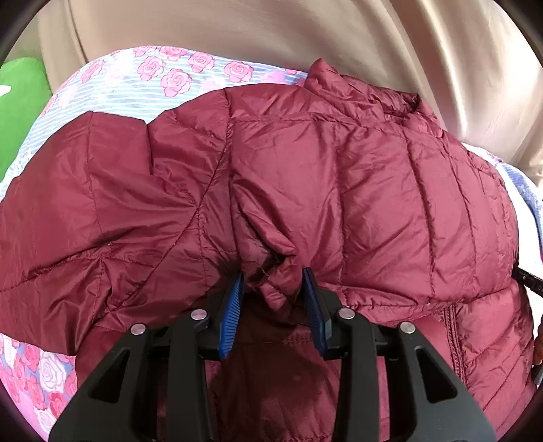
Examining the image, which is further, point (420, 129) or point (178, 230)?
point (420, 129)

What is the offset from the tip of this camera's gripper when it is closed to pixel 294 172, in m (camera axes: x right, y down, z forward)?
(0.016, -0.067, 0.005)

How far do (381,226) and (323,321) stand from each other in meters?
0.090

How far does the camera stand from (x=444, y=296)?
0.125m

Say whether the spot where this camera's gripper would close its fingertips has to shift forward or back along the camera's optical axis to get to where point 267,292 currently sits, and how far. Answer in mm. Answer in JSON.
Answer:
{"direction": "back", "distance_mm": 21}

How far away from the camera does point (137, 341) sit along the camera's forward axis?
0.054 m

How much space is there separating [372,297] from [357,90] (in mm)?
207

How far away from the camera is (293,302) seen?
0.114m

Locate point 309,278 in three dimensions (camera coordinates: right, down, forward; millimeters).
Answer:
(20, 30, 107)

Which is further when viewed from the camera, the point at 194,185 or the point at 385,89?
the point at 385,89

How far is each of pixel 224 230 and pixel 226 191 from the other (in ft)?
0.084

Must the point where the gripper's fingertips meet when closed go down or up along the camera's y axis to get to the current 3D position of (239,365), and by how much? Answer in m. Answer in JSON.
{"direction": "down", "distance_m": 0.043}

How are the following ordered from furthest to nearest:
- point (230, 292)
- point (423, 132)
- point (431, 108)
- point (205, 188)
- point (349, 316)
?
1. point (431, 108)
2. point (423, 132)
3. point (205, 188)
4. point (230, 292)
5. point (349, 316)

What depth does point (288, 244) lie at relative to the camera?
0.397ft

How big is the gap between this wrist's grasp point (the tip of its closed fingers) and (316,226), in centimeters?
4.3

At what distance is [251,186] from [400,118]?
7.77 inches

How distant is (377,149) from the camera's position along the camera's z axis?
0.491 feet

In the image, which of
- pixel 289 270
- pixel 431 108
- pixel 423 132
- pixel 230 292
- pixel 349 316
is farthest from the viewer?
pixel 431 108

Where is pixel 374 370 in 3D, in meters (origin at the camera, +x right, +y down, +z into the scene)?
(0.031, 0.044, 0.044)

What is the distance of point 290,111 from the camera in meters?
0.152

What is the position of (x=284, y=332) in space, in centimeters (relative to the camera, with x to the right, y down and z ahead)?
(0.8, 6.4, 11.0)

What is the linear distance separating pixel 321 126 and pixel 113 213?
165 millimetres

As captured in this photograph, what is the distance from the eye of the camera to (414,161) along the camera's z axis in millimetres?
152

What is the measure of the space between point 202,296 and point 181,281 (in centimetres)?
1.6

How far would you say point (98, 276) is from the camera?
101 millimetres

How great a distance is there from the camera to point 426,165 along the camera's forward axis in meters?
0.152

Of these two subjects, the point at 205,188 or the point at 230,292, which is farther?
the point at 205,188
